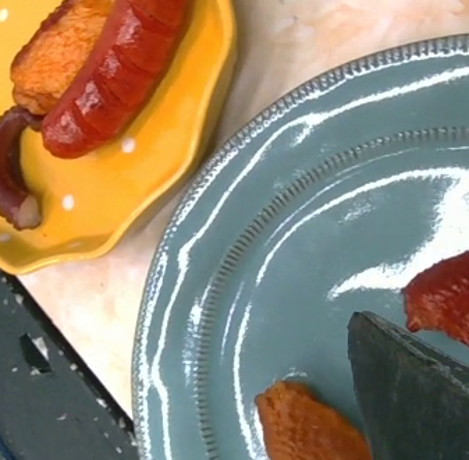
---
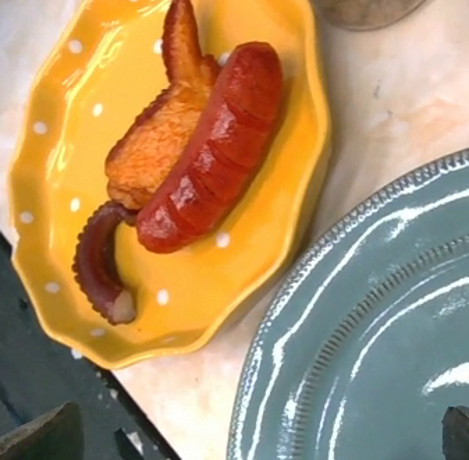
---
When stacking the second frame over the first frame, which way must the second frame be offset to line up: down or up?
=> up
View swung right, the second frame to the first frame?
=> yes
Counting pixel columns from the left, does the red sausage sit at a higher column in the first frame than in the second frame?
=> no
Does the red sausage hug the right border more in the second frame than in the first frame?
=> yes
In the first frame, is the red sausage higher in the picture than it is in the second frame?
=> yes
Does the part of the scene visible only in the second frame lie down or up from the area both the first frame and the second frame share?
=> up
